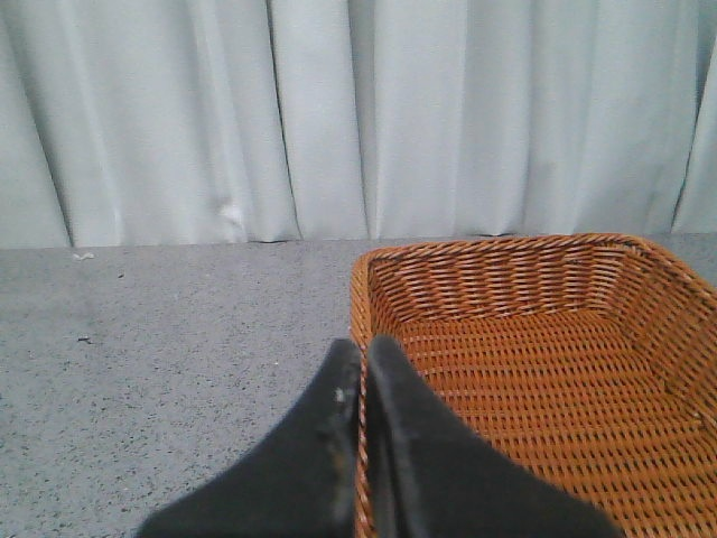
Operator: Along the viewing direction, how far away is the brown wicker basket at (x=568, y=344)?
Robot: 416 millimeters
Operator: Does the brown wicker basket at (x=568, y=344) appear on the left or right relative to the tool tip?
Robot: right
